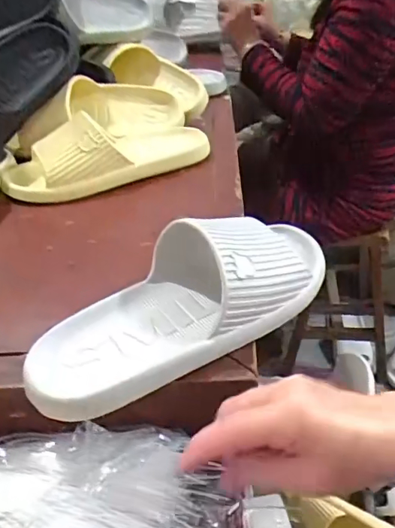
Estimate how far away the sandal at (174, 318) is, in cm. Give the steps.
Edge pixels: (23, 387), (313, 239)
True size ≈ 25.7 cm
Apparent size = √((313 - 23)² + (387 - 239)²) = 326 px
Focal length ≈ 490 px
Distance from the camera = focal length × true size / apparent size = 490 × 25.7 / 326 = 38.6 cm
